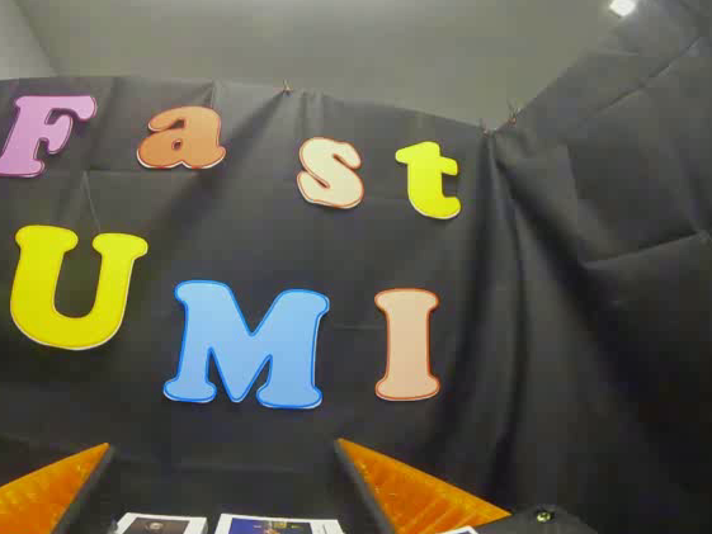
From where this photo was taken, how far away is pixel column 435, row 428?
It's about 947 mm away.
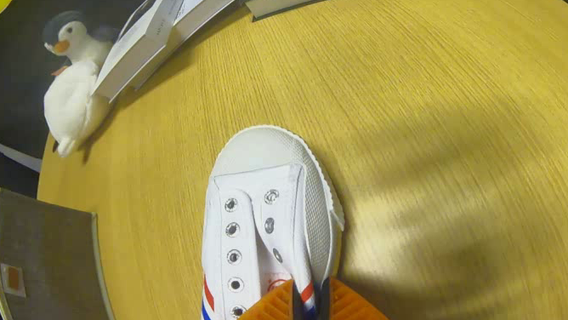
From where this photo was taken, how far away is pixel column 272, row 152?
It's about 171 mm away.
